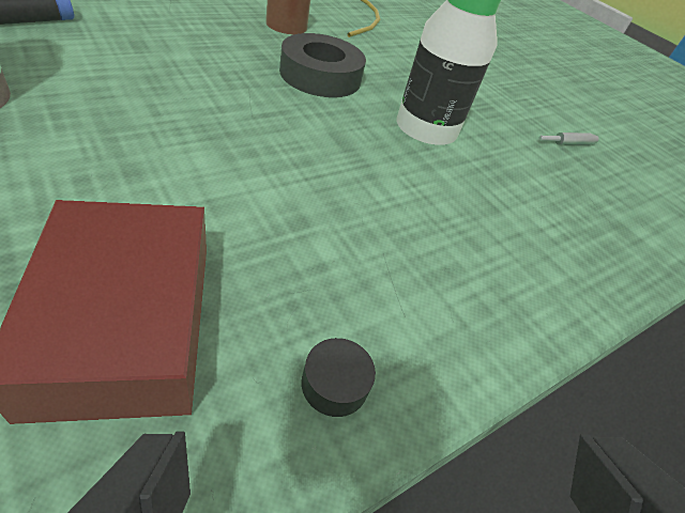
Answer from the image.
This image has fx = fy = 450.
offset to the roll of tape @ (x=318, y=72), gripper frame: 26 millimeters to the left, then 120 millimeters up, then 245 millimeters forward
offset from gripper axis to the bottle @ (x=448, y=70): 56 millimeters to the right, then 116 millimeters up
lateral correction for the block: left
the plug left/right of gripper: right
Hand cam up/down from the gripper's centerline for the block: up
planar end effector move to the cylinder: 54 millimeters to the left, then 176 millimeters up
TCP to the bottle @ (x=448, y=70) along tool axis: 202 millimeters
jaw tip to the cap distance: 60 millimeters
